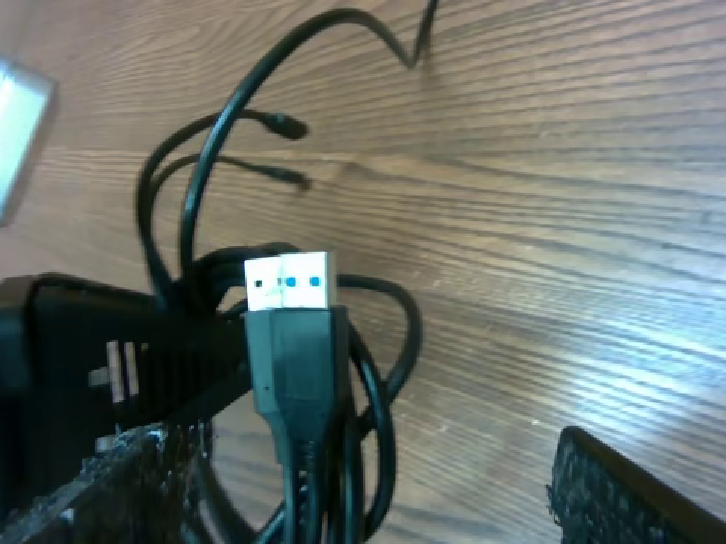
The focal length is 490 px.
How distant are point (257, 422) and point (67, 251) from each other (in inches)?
12.59

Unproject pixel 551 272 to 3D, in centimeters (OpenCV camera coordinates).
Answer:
(8.3, 0.0, 21.4)

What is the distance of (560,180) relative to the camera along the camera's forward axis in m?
0.22

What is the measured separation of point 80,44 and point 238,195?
1.373 feet

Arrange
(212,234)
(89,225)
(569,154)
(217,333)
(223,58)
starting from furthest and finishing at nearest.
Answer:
(89,225) → (223,58) → (212,234) → (569,154) → (217,333)

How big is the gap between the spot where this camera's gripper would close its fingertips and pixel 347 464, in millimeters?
28

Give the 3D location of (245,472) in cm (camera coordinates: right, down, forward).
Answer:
(-6.8, 11.7, 28.8)

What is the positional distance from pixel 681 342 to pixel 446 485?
114 millimetres

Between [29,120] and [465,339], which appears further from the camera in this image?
[465,339]

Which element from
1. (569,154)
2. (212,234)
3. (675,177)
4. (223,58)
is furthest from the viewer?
(223,58)

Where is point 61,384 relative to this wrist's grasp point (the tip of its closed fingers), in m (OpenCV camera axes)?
(-0.083, -0.004, 0.037)

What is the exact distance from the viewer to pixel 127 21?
0.54m

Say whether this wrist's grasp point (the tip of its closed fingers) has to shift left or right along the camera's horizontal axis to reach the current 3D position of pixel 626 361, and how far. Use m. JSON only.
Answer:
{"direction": "right", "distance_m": 0.101}

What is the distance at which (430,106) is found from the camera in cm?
27.3

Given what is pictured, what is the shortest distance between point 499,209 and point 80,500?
20.8cm

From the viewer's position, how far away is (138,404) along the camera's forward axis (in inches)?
5.98

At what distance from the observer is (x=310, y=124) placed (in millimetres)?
326

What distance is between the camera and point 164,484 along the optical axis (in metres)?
0.08

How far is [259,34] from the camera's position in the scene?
38.6 cm

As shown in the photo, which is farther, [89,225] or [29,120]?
[89,225]

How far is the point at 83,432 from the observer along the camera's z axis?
0.14m

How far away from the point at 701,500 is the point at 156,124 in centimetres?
46.3

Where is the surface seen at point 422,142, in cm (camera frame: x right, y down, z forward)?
(3.3, -7.2, 27.0)

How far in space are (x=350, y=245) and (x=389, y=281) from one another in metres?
0.04

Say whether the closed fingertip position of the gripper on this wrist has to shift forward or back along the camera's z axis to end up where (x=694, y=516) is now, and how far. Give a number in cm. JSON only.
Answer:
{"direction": "back", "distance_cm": 3.6}

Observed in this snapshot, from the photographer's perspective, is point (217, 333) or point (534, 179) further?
point (534, 179)

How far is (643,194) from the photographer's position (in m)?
0.20
